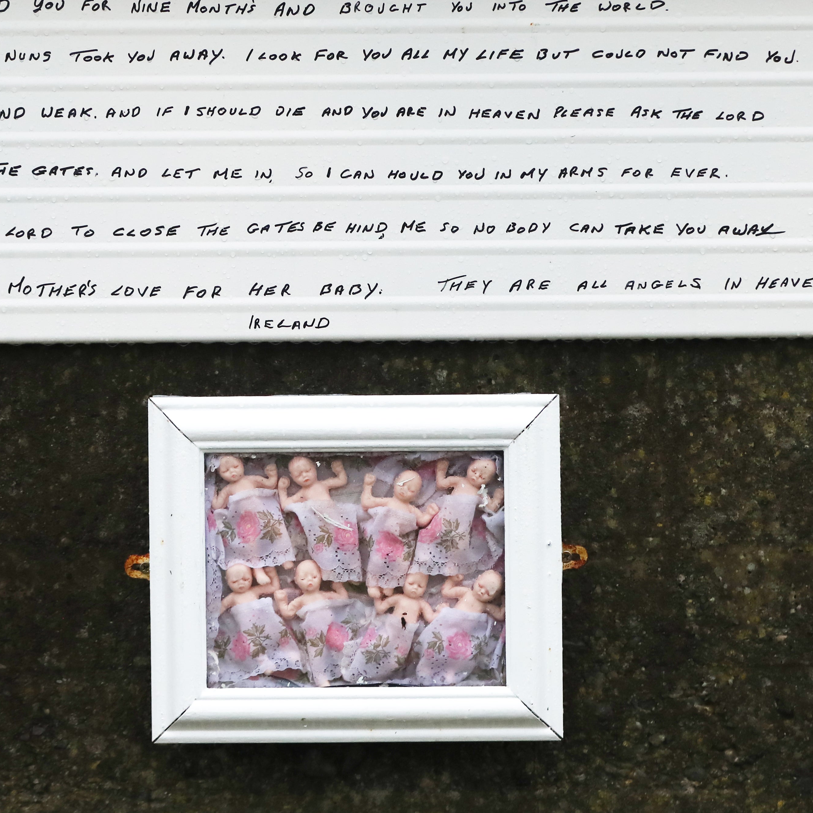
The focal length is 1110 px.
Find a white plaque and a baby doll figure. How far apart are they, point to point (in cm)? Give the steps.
White plaque: pixel (357, 121), depth ≈ 89.2 cm
Baby doll figure: pixel (393, 530), depth ≈ 87.9 cm
Gap in the image plane ≈ 32.7 cm
Depth gap = 89.2 − 87.9 = 1.3 cm
Straight-line distance = √(gap in the image plane² + depth gap²) = √(32.7² + 1.3²) = 32.7 cm
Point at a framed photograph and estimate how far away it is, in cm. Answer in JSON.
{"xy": [355, 569], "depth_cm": 88.3}
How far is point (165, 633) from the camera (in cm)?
87.1
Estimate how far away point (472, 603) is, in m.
0.880
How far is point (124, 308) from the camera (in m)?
0.891
